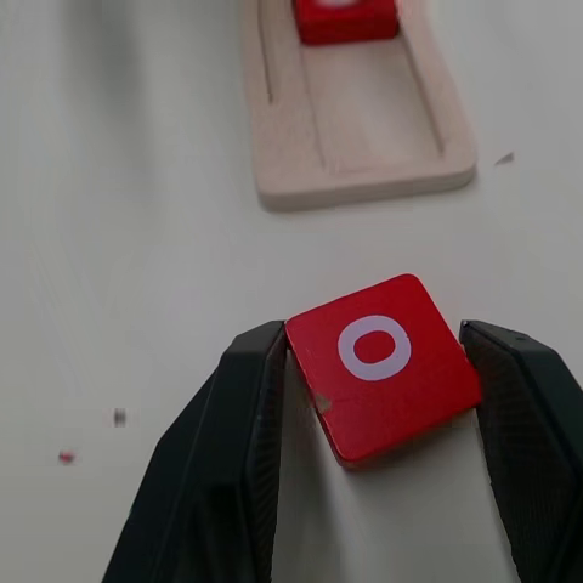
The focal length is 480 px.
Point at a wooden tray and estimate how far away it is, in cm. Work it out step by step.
Location: (361, 134)
Endpoints: (248, 108), (455, 85)
Size in pixels = √((455 − 248)² + (108 − 85)²) = 208 px
Actual size ≈ 6.2 cm
Distance from the camera = focal length × actual size / size in pixels = 480 × 6.2 / 208 = 14.3 cm
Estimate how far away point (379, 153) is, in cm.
13.8
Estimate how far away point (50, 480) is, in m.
0.10
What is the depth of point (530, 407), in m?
0.07
